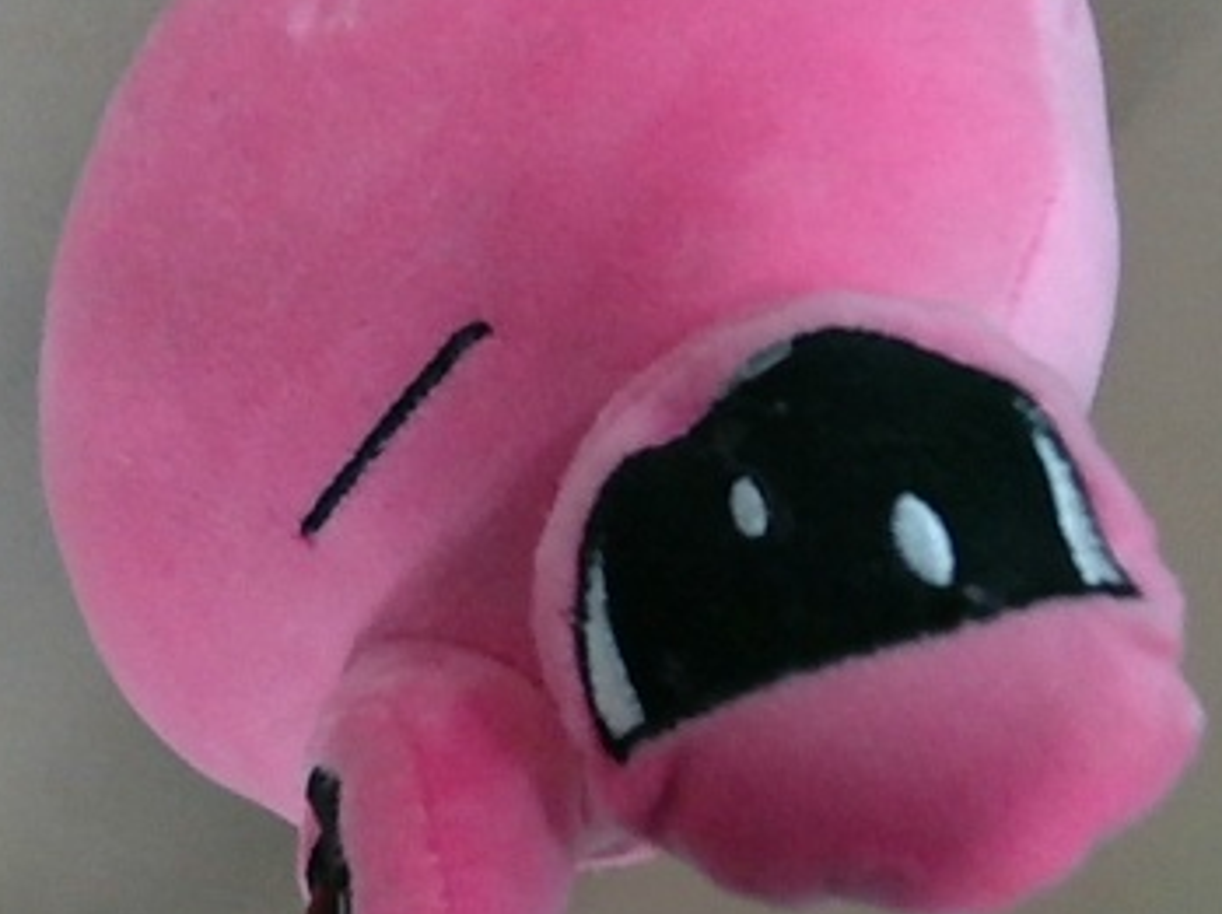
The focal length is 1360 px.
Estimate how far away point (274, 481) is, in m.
0.173
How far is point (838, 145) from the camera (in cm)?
15.9
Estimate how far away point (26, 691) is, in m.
0.342
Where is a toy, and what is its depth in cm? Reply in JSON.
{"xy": [586, 281], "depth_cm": 16.1}
